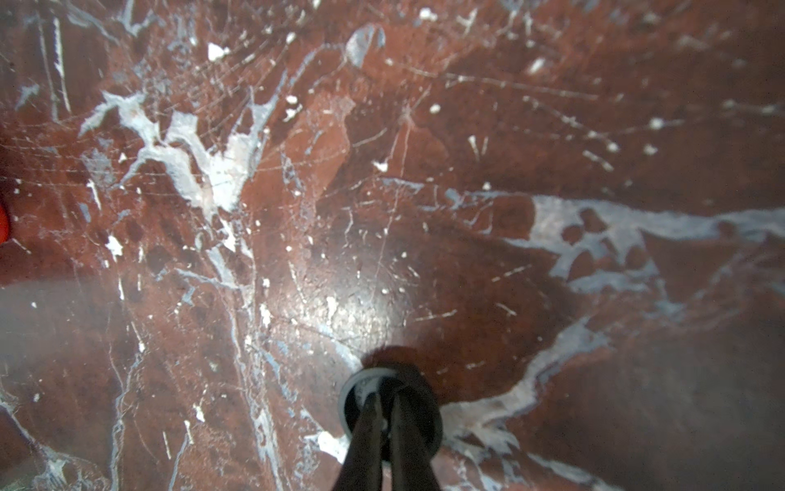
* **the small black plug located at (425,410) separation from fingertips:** 14 mm
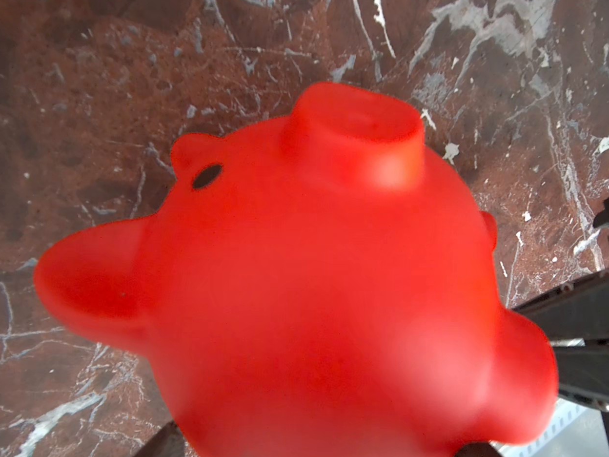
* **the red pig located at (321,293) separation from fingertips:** 54 mm
